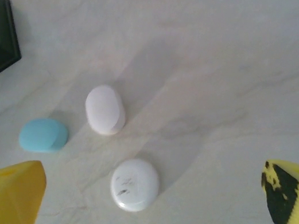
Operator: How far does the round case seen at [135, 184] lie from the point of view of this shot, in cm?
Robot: 23 cm
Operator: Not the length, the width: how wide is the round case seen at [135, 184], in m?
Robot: 0.05 m
